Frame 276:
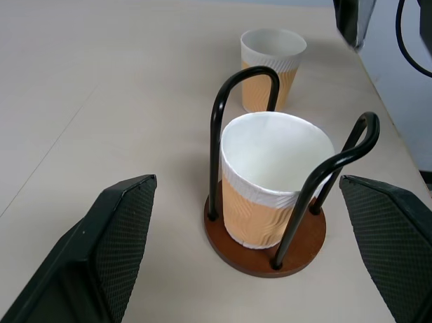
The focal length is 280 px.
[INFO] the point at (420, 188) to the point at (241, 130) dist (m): 0.21
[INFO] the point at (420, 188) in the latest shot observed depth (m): 0.27
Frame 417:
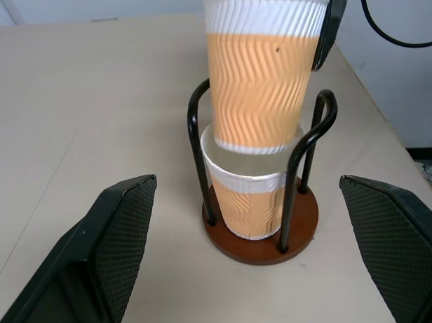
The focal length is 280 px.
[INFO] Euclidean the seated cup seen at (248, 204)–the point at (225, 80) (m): 0.09
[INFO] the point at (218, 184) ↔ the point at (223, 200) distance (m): 0.02
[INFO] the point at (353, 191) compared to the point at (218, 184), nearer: point at (353, 191)
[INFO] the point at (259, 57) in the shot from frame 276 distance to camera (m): 0.29
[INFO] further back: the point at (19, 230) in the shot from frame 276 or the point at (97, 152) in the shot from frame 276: point at (97, 152) in the shot from frame 276
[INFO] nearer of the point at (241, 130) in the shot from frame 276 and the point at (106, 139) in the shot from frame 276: point at (241, 130) in the shot from frame 276
